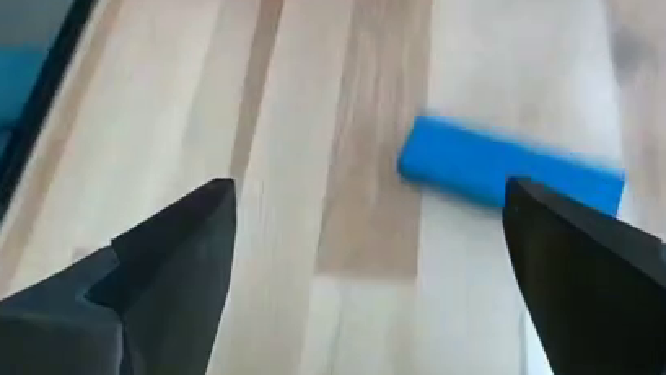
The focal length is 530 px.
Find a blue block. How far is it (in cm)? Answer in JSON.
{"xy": [463, 160], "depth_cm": 23.3}
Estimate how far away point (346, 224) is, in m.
0.246
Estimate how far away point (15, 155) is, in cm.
31.6
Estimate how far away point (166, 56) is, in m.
0.328
